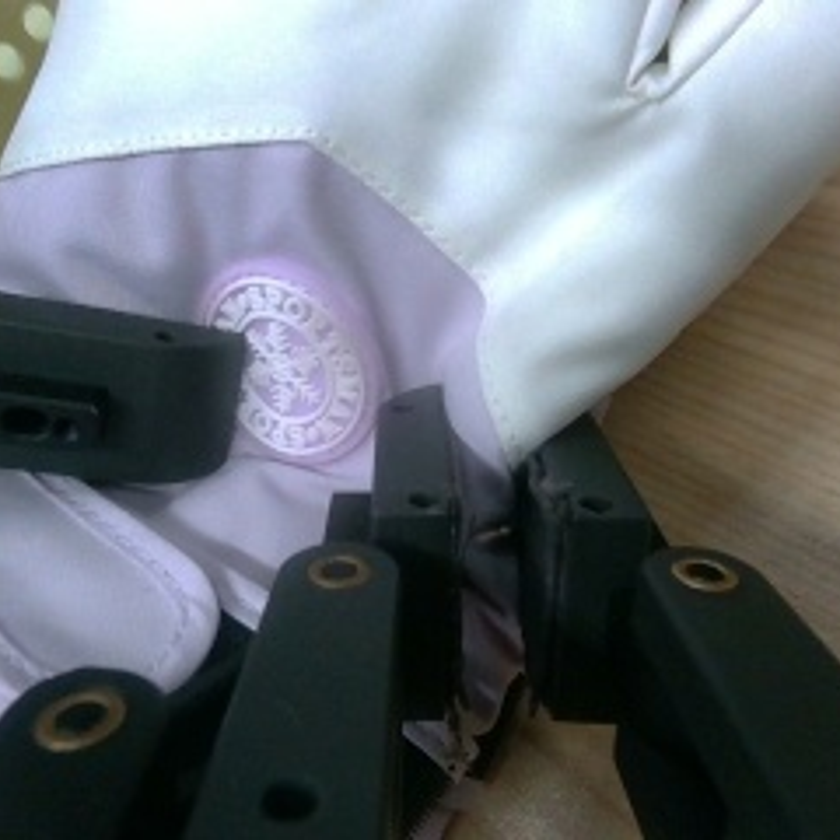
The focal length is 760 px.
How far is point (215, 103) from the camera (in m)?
0.082
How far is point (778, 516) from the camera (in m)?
0.117
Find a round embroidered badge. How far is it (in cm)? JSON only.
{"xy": [306, 393], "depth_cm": 9.7}
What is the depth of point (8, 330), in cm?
8.0
